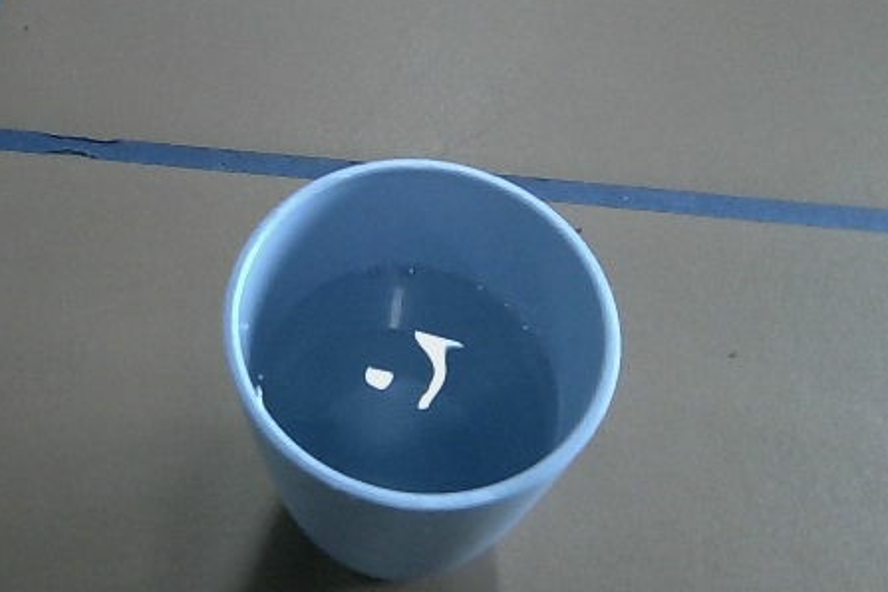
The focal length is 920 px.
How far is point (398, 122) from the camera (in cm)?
34.6
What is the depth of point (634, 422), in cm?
28.1
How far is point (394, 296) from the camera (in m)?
0.243
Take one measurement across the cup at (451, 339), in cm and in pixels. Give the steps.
True span ≈ 7.7 cm
Opposite edges: (257, 437), (598, 267)
Apparent span = sqrt((598 - 257)^2 + (437 - 267)^2) = 381 px
